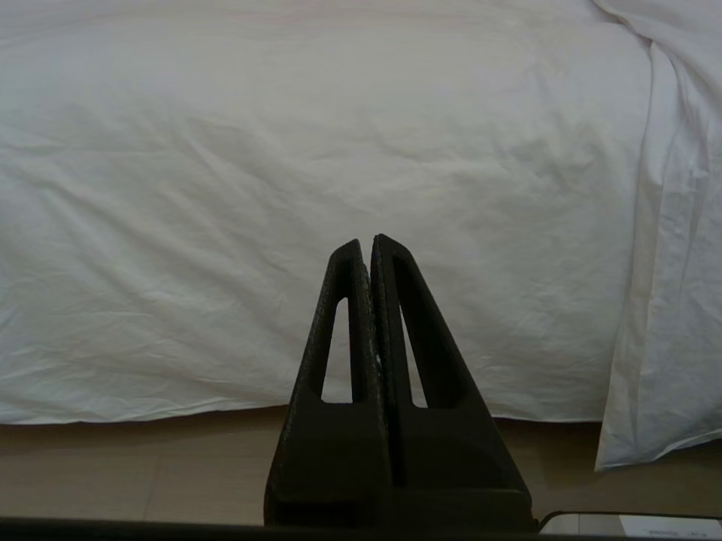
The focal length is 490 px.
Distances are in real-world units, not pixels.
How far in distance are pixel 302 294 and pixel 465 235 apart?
0.626 ft

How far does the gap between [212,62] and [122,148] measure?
136 millimetres

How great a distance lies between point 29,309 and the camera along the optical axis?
0.543 m

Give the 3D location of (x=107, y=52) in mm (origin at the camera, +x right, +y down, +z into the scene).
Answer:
(-281, -241, 525)

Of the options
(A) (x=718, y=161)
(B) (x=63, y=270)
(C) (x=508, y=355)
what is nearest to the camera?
(A) (x=718, y=161)

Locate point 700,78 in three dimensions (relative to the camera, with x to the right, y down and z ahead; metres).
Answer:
(0.341, -0.194, 0.523)

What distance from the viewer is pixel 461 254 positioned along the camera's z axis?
1.799ft

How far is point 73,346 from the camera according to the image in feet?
1.861

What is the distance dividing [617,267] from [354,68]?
36.0 centimetres

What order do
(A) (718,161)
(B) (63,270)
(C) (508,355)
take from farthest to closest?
(C) (508,355)
(B) (63,270)
(A) (718,161)

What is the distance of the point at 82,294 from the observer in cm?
53.9

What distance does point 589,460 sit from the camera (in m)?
0.830

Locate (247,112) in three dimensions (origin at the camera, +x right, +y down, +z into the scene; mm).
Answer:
(-120, -165, 508)

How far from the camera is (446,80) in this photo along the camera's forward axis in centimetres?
53.8

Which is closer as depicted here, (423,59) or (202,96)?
(202,96)

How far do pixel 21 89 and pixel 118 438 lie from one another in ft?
1.865

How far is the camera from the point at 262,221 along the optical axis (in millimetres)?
527

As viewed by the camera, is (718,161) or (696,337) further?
(696,337)

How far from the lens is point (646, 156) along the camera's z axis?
52.1cm

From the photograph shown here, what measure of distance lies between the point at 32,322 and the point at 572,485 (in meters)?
0.818

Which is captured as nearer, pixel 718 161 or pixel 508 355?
pixel 718 161

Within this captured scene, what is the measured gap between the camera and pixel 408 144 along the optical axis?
522mm

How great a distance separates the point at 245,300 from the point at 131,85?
262 mm
